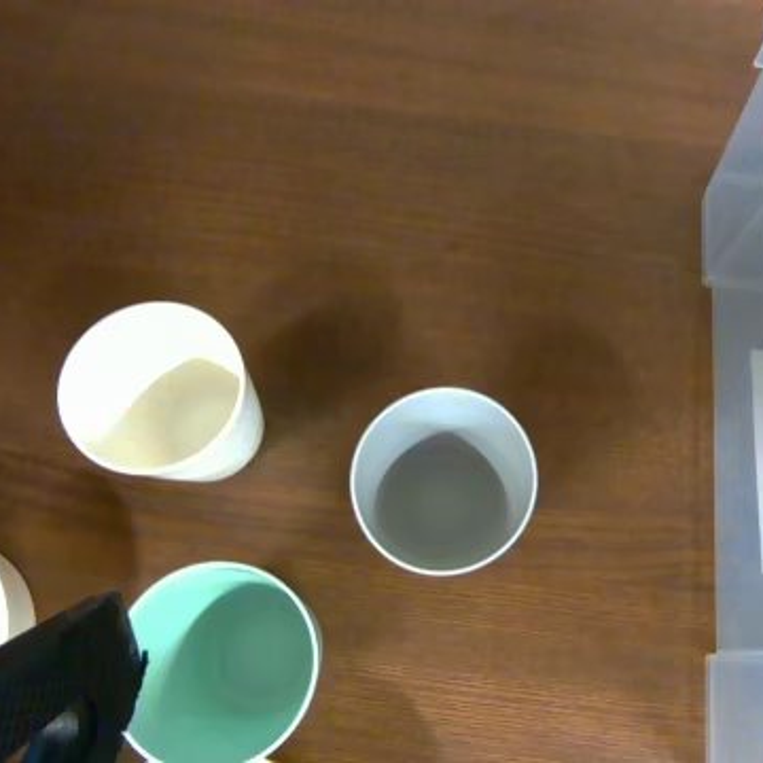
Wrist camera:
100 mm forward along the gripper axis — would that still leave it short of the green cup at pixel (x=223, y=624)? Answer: yes
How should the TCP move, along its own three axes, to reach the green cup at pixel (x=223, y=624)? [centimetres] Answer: left by 12.1; down by 17.9; forward by 17.6
